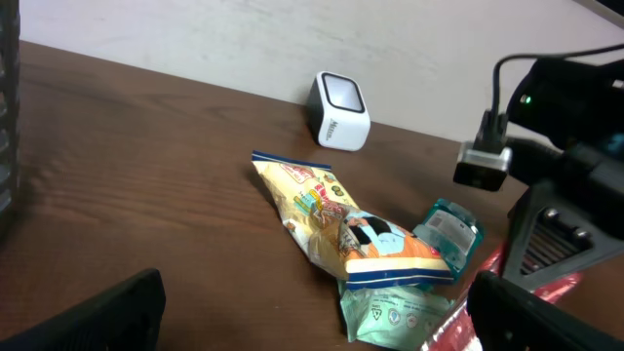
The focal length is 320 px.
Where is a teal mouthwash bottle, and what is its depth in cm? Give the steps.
Location: (451, 230)
Opposite edges: (429, 212), (471, 254)
Size in pixels = √((471 − 429)² + (254 − 212)²) = 59 px
Physical size ≈ 6.8 cm
Depth = focal length × physical size / size in pixels = 320 × 6.8 / 59 = 36.9 cm
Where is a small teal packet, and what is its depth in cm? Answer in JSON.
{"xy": [393, 315], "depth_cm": 26.0}
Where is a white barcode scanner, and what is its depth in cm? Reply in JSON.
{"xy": [338, 120], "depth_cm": 49.0}
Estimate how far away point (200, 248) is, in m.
0.284
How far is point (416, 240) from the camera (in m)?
0.285
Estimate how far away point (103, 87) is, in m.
0.432
